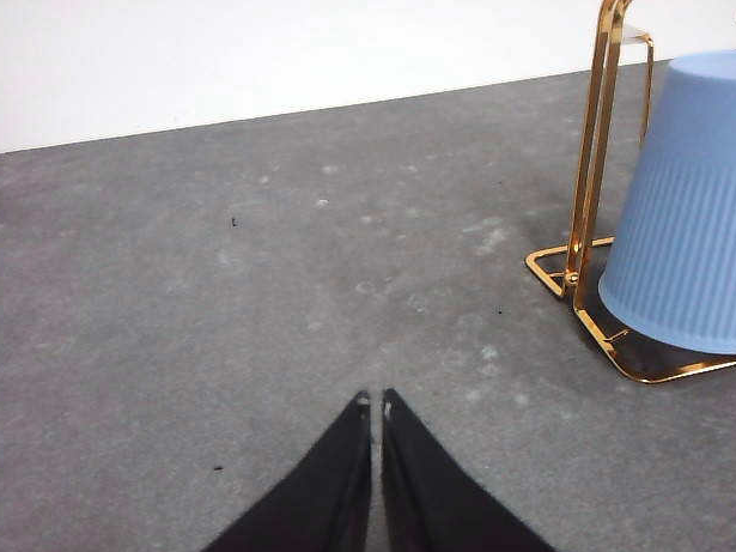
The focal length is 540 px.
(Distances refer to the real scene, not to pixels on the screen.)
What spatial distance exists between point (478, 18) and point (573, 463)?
590 mm

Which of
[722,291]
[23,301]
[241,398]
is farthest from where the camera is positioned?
[23,301]

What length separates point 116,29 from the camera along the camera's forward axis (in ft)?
1.968

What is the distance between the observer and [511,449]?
0.808ft

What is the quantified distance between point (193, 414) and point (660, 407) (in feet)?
0.754

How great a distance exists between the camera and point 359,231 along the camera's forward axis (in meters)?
0.424

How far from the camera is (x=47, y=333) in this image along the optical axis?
0.347 meters

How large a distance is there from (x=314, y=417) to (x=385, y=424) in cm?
17.4

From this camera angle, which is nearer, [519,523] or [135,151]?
[519,523]

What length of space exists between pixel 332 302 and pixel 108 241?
213 millimetres

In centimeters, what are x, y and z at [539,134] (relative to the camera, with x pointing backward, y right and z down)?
(-56.4, 17.8, -14.7)

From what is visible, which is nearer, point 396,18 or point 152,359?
point 152,359

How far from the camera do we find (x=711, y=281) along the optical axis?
0.216m

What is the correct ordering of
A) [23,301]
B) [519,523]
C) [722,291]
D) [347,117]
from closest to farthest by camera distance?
[519,523] → [722,291] → [23,301] → [347,117]

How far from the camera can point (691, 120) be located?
0.204 m

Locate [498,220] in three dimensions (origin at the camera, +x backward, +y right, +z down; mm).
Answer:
(-421, 101, -43)

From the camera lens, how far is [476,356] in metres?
0.299

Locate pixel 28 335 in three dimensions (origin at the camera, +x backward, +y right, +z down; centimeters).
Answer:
(-34.8, -21.4, 3.8)

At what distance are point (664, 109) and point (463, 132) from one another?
0.379 metres

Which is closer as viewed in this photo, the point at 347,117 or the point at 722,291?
the point at 722,291

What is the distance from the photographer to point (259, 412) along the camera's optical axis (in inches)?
10.91

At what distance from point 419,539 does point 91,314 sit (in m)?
0.342

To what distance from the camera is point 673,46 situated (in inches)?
29.07
